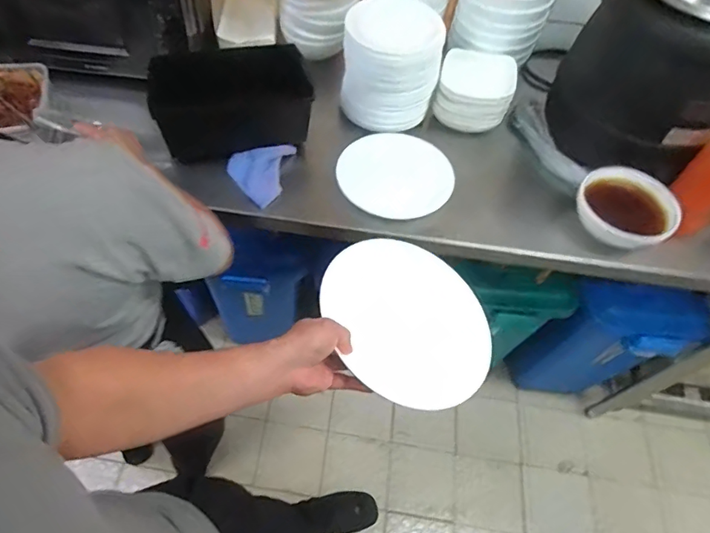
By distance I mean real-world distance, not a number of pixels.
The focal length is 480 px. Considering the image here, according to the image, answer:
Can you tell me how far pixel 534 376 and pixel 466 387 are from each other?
1.154m

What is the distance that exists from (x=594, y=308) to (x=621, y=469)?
682 mm

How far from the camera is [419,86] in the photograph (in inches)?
41.25

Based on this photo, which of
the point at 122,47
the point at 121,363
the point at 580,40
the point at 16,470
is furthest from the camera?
the point at 122,47

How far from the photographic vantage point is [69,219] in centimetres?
46.3

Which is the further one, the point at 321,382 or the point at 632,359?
the point at 632,359

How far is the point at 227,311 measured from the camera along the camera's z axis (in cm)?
139.5

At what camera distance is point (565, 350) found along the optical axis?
1.540 metres

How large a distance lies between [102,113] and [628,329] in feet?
4.784

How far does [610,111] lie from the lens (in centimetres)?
104.9

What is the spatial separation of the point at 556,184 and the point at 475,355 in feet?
2.046

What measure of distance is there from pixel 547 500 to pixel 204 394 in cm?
154.1

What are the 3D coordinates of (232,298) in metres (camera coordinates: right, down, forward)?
(-0.362, 0.096, 1.365)

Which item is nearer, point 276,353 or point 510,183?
point 276,353

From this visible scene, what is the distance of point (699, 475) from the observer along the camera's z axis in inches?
64.98

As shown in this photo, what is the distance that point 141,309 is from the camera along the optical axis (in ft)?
2.095

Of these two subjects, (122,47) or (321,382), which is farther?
(122,47)

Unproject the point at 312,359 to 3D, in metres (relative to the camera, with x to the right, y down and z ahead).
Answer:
(-0.051, 0.110, 0.555)

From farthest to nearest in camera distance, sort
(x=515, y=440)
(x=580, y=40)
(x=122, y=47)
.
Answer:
(x=515, y=440)
(x=122, y=47)
(x=580, y=40)

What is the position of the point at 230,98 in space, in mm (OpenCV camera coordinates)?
(-267, -352, 1007)

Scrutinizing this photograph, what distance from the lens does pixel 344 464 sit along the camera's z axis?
159.9cm

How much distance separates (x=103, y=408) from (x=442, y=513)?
1.430 m

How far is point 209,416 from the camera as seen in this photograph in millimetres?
479
